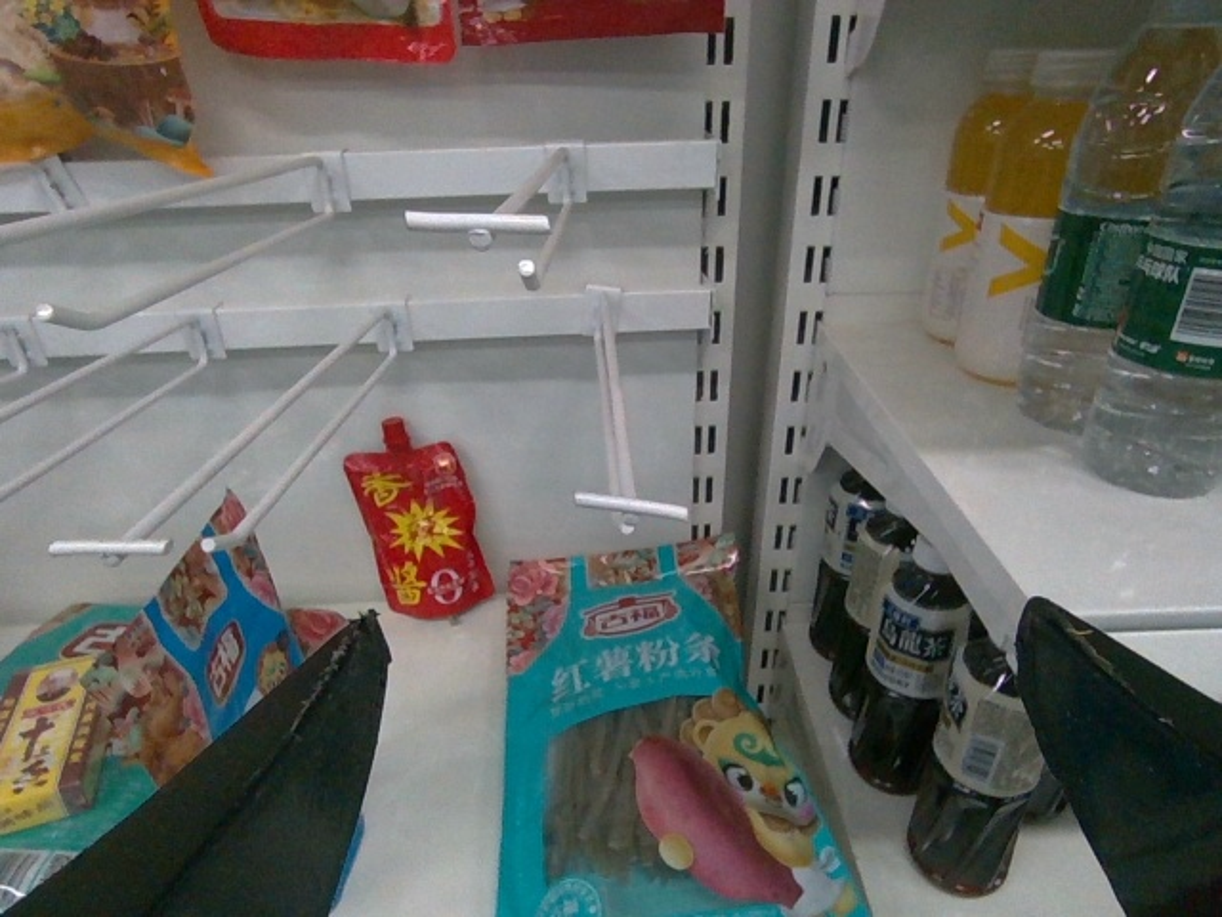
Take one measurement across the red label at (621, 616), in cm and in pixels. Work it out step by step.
Real size ≈ 7.3 cm
Opposite edges: (585, 624), (676, 605)
Size in the image = √((676 - 585)² + (624 - 605)²) = 93 px
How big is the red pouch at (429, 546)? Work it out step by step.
Real size ≈ 17.8 cm
Opposite edges: (388, 418), (452, 617)
Size in the image = √((452 - 388)² + (617 - 418)²) = 209 px
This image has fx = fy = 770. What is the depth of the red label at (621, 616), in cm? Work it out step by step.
Depth = focal length × real size / size in the image = 770 × 7.3 / 93 = 60.4 cm
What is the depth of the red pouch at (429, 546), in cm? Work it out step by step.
Depth = focal length × real size / size in the image = 770 × 17.8 / 209 = 65.6 cm
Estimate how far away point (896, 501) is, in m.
0.436
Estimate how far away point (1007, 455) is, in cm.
40.3
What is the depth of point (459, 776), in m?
0.514
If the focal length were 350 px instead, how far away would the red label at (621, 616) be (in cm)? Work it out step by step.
Depth = focal length × real size / size in the image = 350 × 7.3 / 93 = 27.5 cm
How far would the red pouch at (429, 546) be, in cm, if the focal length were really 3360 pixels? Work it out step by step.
Depth = focal length × real size / size in the image = 3360 × 17.8 / 209 = 286.2 cm
